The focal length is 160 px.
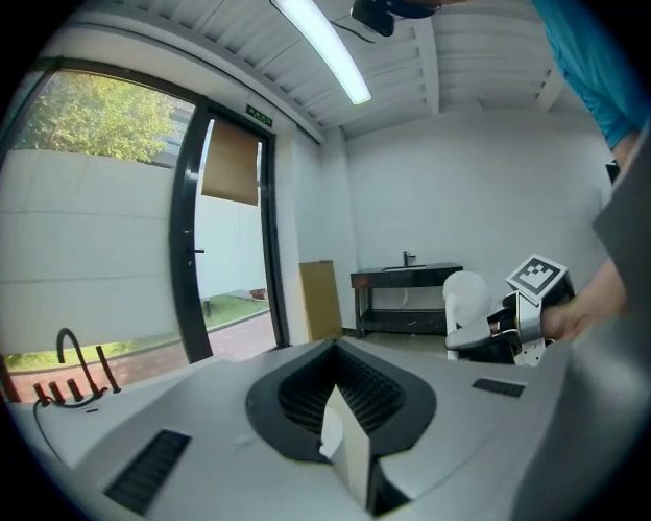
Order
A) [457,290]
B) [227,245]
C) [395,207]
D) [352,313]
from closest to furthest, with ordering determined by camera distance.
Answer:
[457,290], [227,245], [395,207], [352,313]

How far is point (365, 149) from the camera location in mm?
1883

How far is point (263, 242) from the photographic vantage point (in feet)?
5.241

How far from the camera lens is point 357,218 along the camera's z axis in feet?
6.666

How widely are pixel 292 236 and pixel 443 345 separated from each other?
1982 millimetres

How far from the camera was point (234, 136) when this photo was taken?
1.247 metres

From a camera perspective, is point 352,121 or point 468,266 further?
point 352,121

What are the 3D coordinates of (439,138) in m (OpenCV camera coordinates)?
(1.381, -1.499, 1.348)

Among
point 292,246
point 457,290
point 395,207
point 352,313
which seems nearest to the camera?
point 457,290

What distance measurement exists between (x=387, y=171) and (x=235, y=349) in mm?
2595

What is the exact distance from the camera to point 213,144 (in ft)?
3.546

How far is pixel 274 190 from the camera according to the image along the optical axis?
168.5 cm

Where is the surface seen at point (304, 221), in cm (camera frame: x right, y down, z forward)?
(-23.0, -41.4, 164.6)

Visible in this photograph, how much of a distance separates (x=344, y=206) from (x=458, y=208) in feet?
4.391

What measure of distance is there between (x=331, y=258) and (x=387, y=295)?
0.861 metres

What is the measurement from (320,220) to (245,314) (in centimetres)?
133.9

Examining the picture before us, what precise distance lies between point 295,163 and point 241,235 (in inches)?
38.74

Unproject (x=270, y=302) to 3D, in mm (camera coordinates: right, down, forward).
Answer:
(-584, 445, 1604)

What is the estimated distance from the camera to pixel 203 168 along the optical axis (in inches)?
41.23

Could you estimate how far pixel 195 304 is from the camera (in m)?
0.985

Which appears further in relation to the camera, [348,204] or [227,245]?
[348,204]

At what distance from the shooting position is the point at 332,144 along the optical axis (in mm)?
1926

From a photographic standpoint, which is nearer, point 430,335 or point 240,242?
point 240,242
